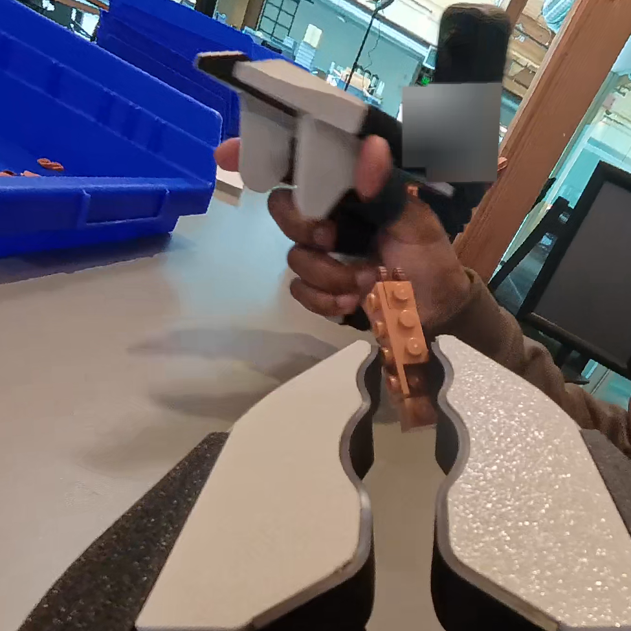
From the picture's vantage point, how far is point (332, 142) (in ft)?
0.86

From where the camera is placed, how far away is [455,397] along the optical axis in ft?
0.33

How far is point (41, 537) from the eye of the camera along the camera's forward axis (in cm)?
18.3

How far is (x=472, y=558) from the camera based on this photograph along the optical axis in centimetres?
6.5

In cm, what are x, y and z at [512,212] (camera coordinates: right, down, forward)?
(69.3, -34.4, 175.0)

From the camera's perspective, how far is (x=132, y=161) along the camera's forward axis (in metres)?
0.48

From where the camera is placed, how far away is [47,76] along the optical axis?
1.621ft

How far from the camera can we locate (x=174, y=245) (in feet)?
1.51

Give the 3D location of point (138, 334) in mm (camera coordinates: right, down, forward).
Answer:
(-95, 14, 320)

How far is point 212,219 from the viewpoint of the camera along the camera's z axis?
22.18 inches

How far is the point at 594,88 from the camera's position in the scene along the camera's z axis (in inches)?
62.82
